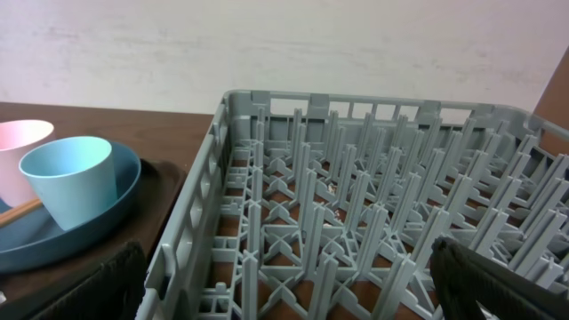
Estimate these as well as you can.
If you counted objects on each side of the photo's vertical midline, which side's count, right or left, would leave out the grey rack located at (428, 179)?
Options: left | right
left
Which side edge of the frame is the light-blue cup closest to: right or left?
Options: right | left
left
